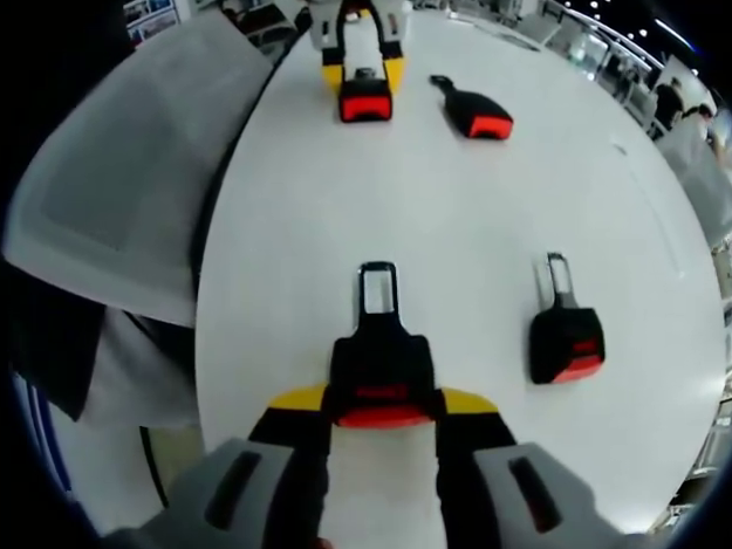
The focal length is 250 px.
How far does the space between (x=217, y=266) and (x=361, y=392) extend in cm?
13.5

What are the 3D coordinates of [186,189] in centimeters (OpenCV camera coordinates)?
(-16.3, -7.9, 17.2)

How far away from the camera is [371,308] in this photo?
5.65 inches

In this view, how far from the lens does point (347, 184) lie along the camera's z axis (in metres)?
0.179

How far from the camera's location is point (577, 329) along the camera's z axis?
10.3 cm

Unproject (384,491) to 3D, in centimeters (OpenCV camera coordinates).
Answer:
(1.0, 12.7, 10.3)

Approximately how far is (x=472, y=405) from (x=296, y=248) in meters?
0.138

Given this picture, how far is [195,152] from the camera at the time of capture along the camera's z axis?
0.178 m

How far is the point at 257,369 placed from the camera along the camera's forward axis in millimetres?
133

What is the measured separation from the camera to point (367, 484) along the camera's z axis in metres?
0.106

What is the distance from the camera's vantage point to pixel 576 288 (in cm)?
14.1

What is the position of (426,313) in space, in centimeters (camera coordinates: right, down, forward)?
(3.6, 2.3, 14.2)

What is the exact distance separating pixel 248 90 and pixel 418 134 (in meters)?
0.254

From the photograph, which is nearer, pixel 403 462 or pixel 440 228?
pixel 403 462

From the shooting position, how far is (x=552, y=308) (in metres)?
0.123

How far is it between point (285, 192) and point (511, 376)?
0.677 ft

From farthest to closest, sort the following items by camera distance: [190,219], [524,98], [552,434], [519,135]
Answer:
[524,98], [519,135], [190,219], [552,434]

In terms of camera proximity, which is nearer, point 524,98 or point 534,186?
point 534,186

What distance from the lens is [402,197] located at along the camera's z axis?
173mm

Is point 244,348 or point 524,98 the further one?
point 524,98

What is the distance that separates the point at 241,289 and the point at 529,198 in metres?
0.237

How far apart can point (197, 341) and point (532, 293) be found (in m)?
0.235

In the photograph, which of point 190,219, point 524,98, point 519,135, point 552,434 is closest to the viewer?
point 552,434
